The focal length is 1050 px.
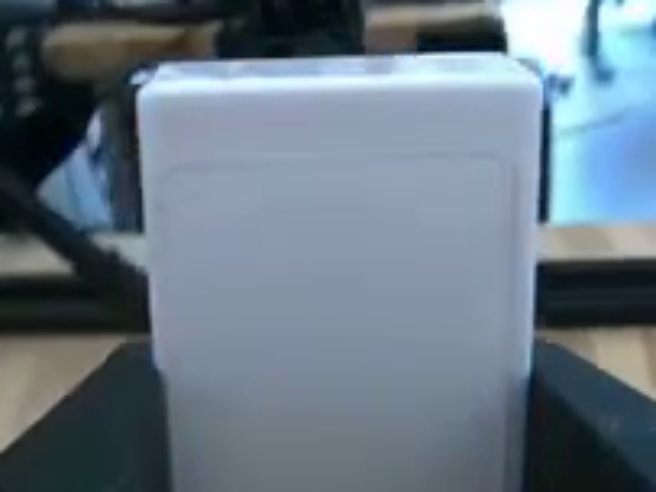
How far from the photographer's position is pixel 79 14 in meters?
1.853

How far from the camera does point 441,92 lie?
0.089 m

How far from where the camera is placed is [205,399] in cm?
9.6

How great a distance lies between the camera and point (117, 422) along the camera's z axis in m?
0.083

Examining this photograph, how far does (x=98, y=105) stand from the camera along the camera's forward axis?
191.1 centimetres

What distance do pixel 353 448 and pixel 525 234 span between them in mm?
25

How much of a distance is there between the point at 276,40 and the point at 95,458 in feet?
1.435

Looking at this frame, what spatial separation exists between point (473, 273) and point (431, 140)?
0.042ft

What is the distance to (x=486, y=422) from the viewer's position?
99mm

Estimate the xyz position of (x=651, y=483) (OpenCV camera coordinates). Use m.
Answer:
(0.023, 0.017, 0.077)

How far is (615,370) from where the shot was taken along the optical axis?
27.49 inches

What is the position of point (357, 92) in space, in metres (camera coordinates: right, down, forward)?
(0.002, -0.013, 0.088)

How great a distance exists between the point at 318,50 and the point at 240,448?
16.22 inches

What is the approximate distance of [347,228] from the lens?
92 millimetres

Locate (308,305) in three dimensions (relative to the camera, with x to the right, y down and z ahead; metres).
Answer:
(-0.002, 0.005, 0.094)

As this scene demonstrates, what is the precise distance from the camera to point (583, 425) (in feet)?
0.285
